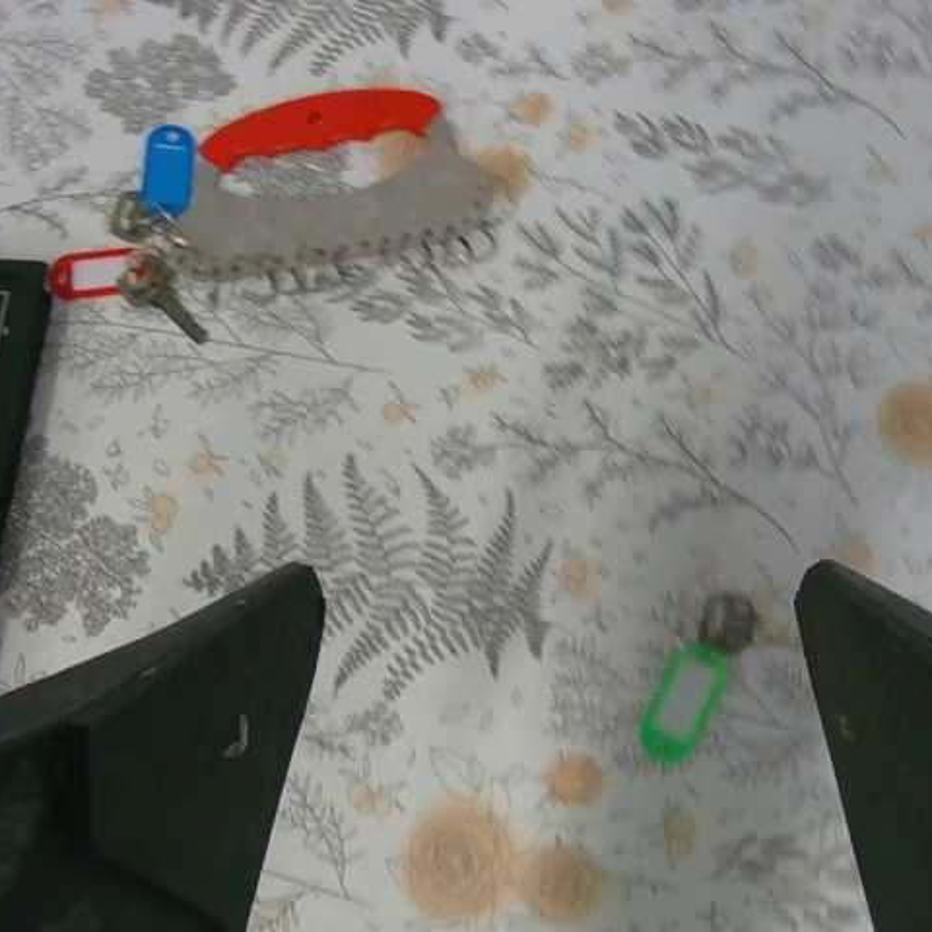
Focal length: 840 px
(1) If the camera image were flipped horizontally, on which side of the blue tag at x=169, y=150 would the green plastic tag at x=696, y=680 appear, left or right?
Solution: Left.
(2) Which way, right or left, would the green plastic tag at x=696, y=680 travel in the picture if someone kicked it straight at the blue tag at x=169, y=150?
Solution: Left.
